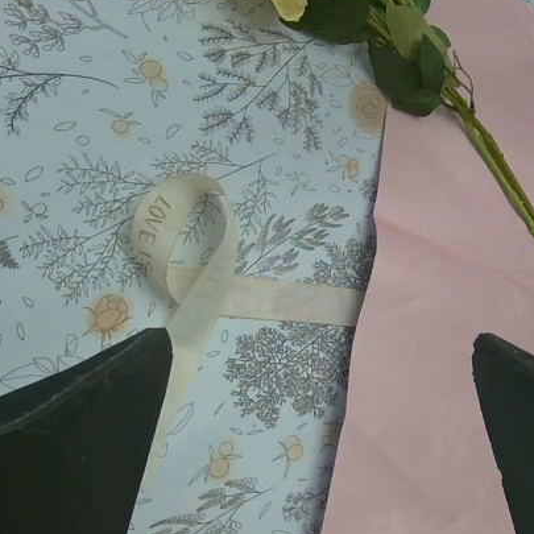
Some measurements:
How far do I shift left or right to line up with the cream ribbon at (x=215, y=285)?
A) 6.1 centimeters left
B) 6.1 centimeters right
A
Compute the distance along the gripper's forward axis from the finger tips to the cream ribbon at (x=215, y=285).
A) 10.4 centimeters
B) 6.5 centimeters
A
